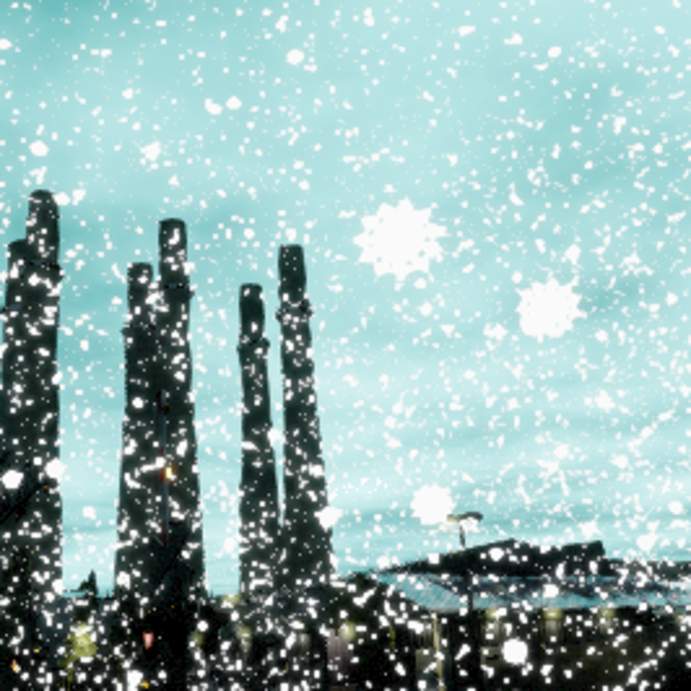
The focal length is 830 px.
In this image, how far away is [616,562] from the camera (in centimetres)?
7301

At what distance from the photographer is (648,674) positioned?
41184 mm

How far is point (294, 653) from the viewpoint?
178ft

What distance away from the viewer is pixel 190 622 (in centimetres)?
1276

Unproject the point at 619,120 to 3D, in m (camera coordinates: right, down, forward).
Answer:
(2.85, -2.30, 9.30)

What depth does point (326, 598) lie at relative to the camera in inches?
2057

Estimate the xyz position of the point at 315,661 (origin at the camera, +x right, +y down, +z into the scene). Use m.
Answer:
(-2.05, 20.55, 51.87)

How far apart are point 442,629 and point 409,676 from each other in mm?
3845

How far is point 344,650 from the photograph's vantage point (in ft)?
169

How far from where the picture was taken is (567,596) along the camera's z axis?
5109 centimetres

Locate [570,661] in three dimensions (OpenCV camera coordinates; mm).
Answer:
(12154, 17543, 45278)

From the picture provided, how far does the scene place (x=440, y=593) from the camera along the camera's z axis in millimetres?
46855

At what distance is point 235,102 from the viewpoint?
28.3ft
